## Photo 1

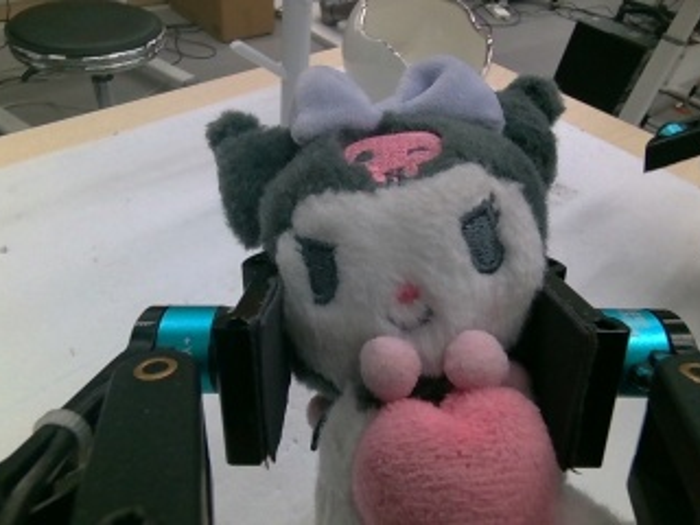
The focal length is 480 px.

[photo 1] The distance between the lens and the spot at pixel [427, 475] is 5.7 centimetres.
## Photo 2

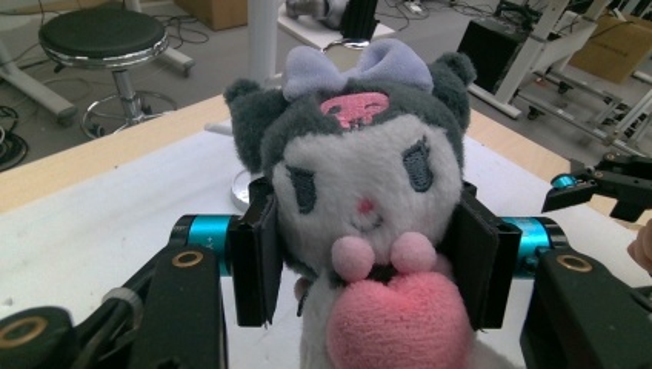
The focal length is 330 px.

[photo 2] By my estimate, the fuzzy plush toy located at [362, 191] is 7.0 centimetres from the camera.
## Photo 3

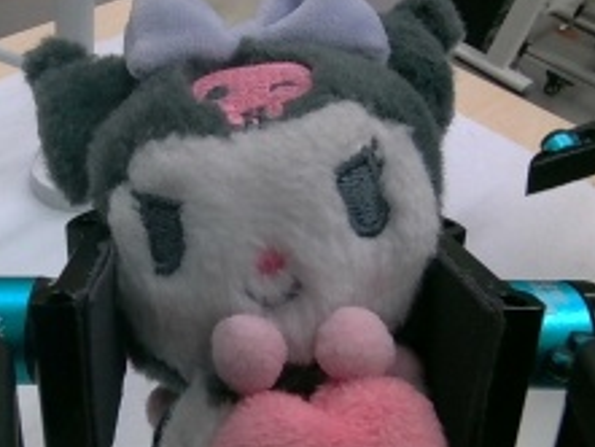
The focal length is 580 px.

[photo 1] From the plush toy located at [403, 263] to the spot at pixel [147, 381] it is 4.0 centimetres.
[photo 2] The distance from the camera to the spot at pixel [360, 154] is 7.1 centimetres.
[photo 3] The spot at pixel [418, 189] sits 7.9 centimetres from the camera.
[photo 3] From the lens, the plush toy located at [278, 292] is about 7.3 centimetres away.
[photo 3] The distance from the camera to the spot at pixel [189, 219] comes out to 7.4 centimetres.
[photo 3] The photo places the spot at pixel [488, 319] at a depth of 7.2 centimetres.
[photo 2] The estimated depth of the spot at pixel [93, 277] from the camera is 26.7 centimetres.
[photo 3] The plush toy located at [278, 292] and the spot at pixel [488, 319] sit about 2.4 centimetres from each other.
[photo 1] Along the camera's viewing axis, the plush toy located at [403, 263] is 7.2 centimetres out.
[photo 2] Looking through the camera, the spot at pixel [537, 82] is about 223.9 centimetres away.
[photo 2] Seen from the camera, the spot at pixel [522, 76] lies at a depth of 174.0 centimetres.
